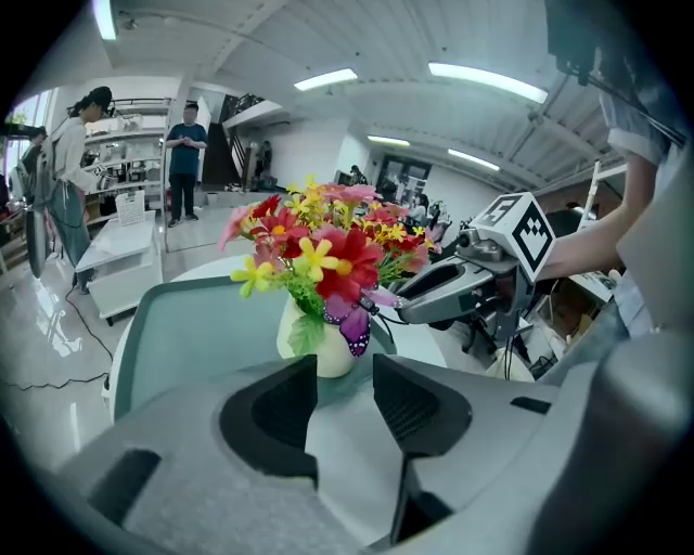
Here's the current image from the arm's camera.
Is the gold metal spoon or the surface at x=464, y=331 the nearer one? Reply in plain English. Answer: This photo doesn't show any gold metal spoon.
